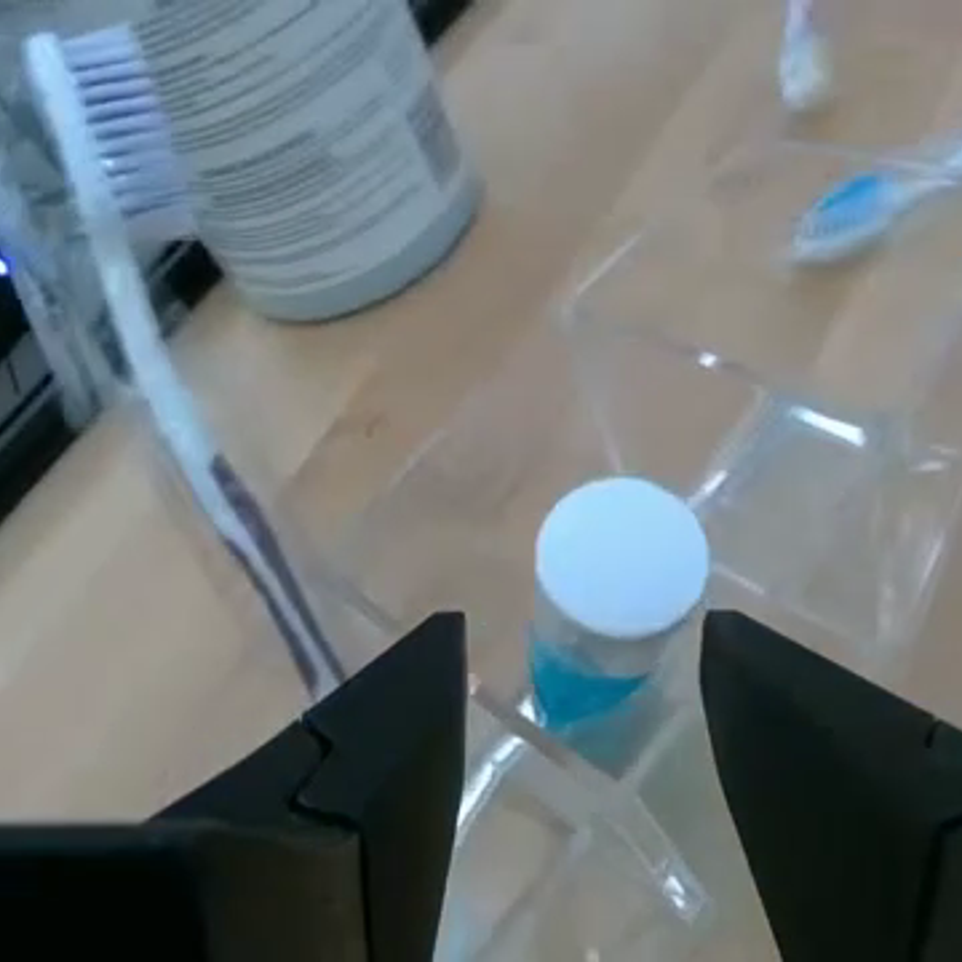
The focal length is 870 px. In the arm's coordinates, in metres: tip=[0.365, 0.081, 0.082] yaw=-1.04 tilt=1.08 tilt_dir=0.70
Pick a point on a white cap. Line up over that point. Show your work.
White cap: at (618, 549)
Where the gripper would land: (679, 861)
Error right in the image ≈ 0.006 m (measured in the arm's xy plane; from this camera angle, the point appears left of the landing spot)
Error up in the image ≈ 0.016 m
Image right, in the arm's axes = (cos(yaw), sin(yaw)) = (cos(-1.04), sin(-1.04)) = (0.506, -0.862)
Image up, in the arm's axes = (-sin(yaw), cos(yaw)) = (0.862, 0.506)
Move = error right * image right + error up * image up = 0.006 * (0.506, -0.862) + 0.016 * (0.862, 0.506) = (0.017, 0.003) m
Target = tip + move = (0.365, 0.081) + (0.017, 0.003) = (0.382, 0.084) m
Length of the move = sqrt(0.017^2 + 0.003^2) = 0.017 m
Lined up before the move (within 0.02 m)? 0.017 < 0.02, so yes
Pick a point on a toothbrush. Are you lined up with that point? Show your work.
Toothbrush: at (856, 212)
Where the gripper would land: (679, 861)
Error right in the image ≈ 0.081 m
Error up in the image ≈ 0.183 m
Image right, in the arm's axes = (cos(yaw), sin(yaw)) = (cos(-1.04), sin(-1.04)) = (0.506, -0.862)
Image up, in the arm's axes = (-sin(yaw), cos(yaw)) = (0.862, 0.506)
Move = error right * image right + error up * image up = 0.081 * (0.506, -0.862) + 0.183 * (0.862, 0.506) = (0.199, 0.023) m
Target = tip + move = (0.365, 0.081) + (0.199, 0.023) = (0.564, 0.104) m
Length of the move = sqrt(0.199^2 + 0.023^2) = 0.200 m
Lined up (within 0.02 m)? 0.200 >= 0.02, so no
